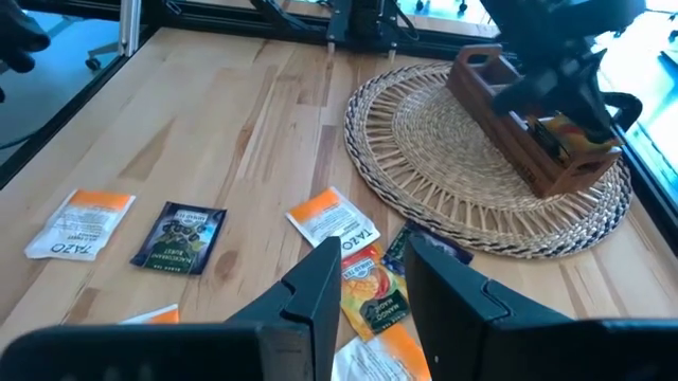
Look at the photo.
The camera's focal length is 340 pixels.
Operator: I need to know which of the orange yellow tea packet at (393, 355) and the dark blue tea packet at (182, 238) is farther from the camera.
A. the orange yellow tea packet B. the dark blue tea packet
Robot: B
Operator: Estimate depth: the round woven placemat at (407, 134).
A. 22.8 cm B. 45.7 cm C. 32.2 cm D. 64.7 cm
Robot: B
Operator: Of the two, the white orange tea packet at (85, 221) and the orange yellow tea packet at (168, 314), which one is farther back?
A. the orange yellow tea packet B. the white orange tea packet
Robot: B
